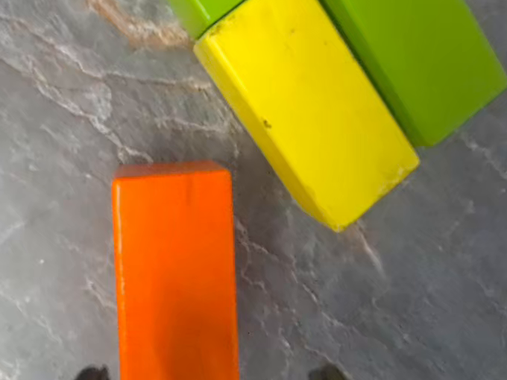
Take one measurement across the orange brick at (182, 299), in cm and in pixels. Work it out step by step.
Real span ≈ 3.0 cm
Endpoints: (116, 302), (236, 298)
Span in the image = √((236 - 116)² + (302 - 298)²) = 120 px
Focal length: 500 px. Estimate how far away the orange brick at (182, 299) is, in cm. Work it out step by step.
Depth = focal length · real span / span in the image = 500 · 3.0 / 120 = 12.5 cm
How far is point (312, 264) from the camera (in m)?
0.160
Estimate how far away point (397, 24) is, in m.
0.133
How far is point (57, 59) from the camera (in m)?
0.148
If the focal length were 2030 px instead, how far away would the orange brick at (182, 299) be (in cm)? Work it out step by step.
Depth = focal length · real span / span in the image = 2030 · 3.0 / 120 = 50.8 cm
